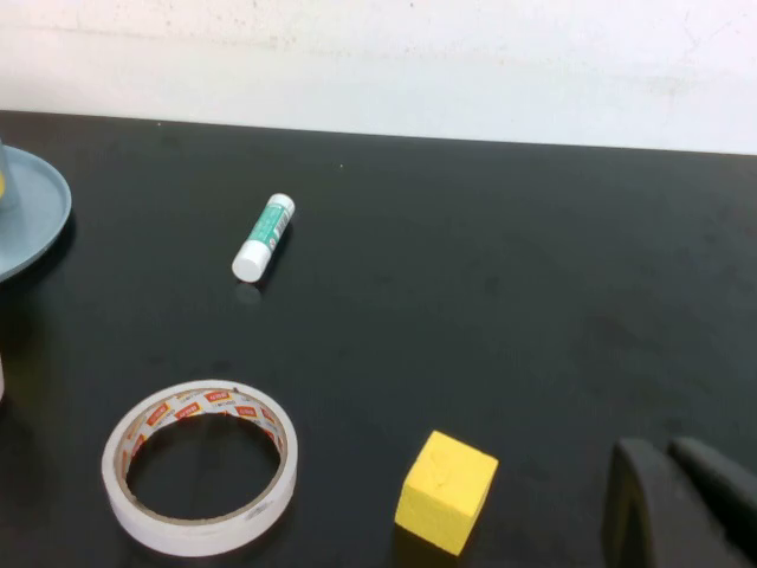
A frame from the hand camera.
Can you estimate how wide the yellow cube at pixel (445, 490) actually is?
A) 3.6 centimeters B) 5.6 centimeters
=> A)
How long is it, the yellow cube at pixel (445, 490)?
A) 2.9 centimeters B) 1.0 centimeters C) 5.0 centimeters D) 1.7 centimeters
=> C)
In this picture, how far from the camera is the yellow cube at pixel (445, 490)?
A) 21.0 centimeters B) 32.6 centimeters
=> B)
